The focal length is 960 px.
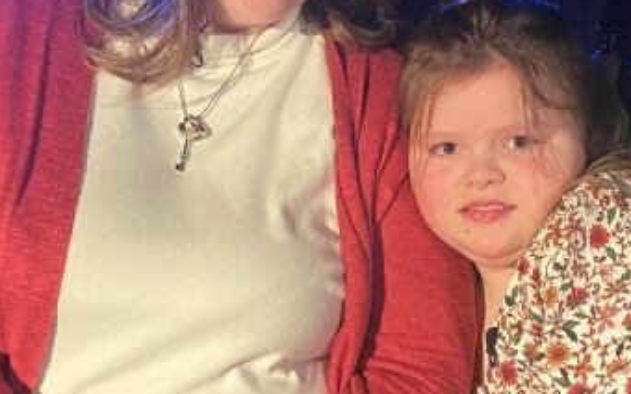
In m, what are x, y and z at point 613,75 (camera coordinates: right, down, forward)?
(0.46, -0.19, 1.44)

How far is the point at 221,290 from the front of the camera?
1038 mm

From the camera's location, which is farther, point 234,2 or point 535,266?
point 234,2

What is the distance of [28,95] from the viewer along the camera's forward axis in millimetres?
1060

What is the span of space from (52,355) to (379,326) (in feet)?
1.20

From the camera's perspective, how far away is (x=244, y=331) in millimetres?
1048

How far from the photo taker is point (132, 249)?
1.03 meters

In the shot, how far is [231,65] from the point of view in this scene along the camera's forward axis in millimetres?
1172

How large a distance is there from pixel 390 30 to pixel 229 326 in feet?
1.49

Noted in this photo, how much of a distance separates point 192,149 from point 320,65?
21cm

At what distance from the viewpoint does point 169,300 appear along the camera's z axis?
1031mm

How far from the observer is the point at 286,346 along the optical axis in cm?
108

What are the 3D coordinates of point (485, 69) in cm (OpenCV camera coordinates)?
(19, -14, 107)

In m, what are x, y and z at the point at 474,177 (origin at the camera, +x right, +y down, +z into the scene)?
(0.18, -0.02, 1.04)

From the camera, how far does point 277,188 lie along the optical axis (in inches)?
43.8

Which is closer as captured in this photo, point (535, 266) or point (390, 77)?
point (535, 266)

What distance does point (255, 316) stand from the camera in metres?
1.05

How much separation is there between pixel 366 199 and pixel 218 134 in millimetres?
190

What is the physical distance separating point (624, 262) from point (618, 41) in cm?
67

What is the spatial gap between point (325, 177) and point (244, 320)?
8.0 inches
